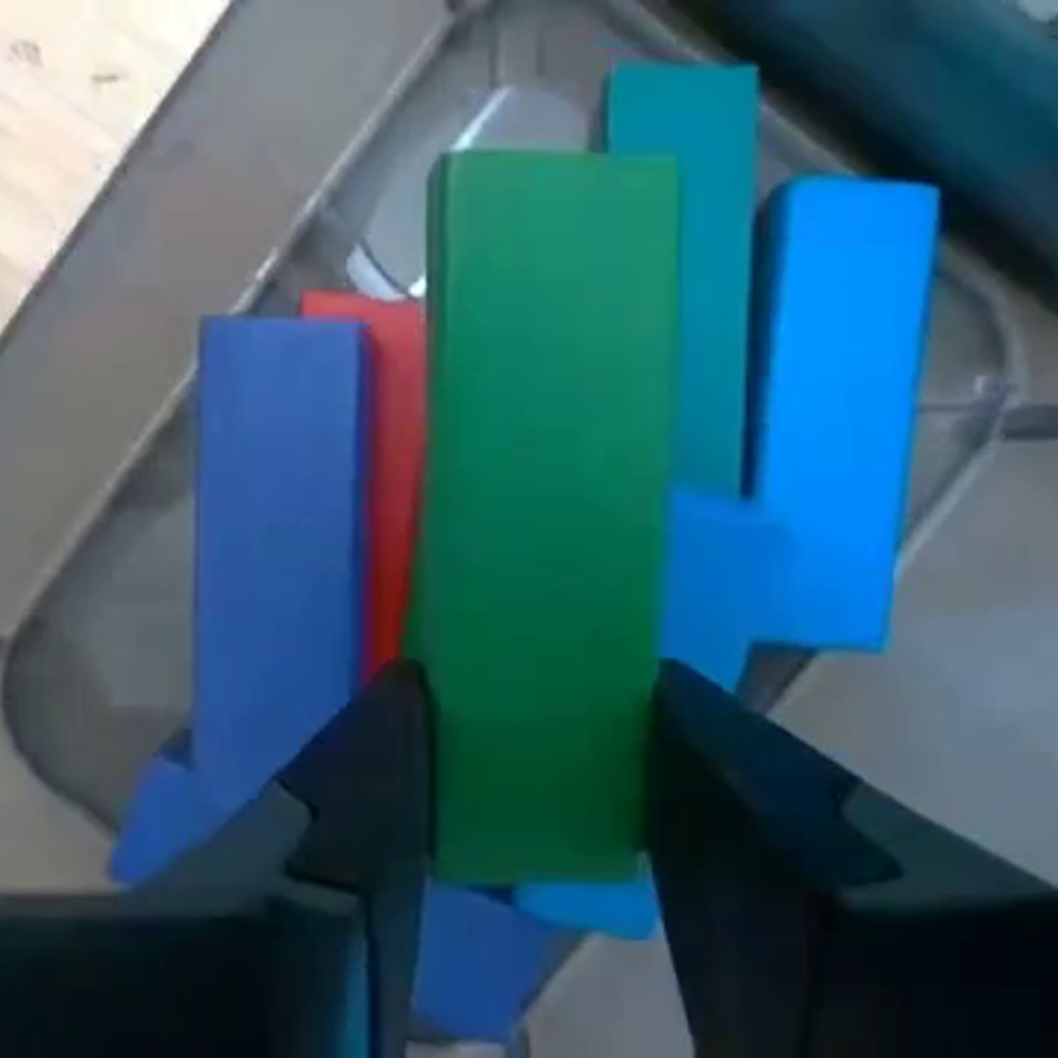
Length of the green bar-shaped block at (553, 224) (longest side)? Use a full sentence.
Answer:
The object referred to as the green bar-shaped block at (553, 224) is roughly 2.7 inches long.
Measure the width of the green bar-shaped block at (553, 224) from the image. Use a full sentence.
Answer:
In reality, the green bar-shaped block at (553, 224) is 0.9 inches wide.
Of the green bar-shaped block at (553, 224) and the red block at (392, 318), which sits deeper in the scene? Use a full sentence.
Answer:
In terms of distance to the camera, between the green bar-shaped block at (553, 224) and the red block at (392, 318) the larger belongs to the red block.
